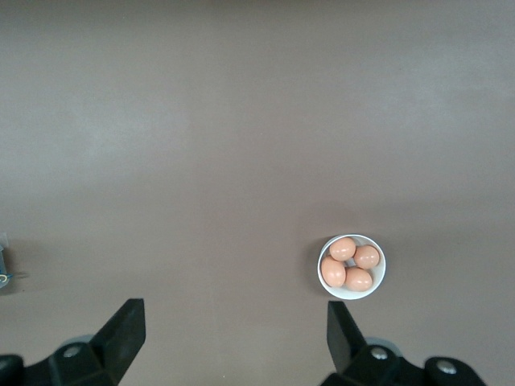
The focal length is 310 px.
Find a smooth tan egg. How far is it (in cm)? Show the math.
Location: (331, 268)
Opposite edges: (333, 259), (333, 286)
Apparent size = 286 - 259 = 27 px
Real size: about 4.7 cm
Depth = focal length * real size / apparent size = 310 * 4.7 / 27 = 54.0 cm
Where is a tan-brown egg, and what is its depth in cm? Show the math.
Location: (358, 281)
Opposite edges: (345, 279), (371, 279)
Apparent size = 371 - 345 = 26 px
Real size: about 4.3 cm
Depth = focal length * real size / apparent size = 310 * 4.3 / 26 = 51.3 cm
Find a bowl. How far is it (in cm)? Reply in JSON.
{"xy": [342, 293], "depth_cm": 54.5}
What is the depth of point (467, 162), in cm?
55.7
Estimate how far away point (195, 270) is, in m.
0.592
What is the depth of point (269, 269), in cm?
59.0
